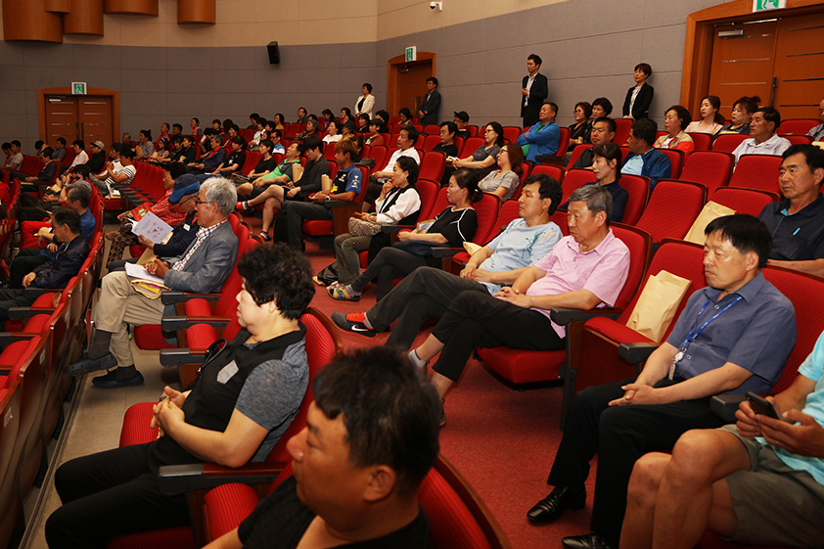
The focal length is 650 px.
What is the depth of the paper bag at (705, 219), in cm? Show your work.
Endpoints: (687, 241), (723, 205)
Real size ≈ 25.3 cm
Size in the image = sqrt((723 - 687)^2 + (241 - 205)^2) = 51 px
Distance from the camera = focal length * real size / size in the image = 650 * 25.3 / 51 = 322.5 cm
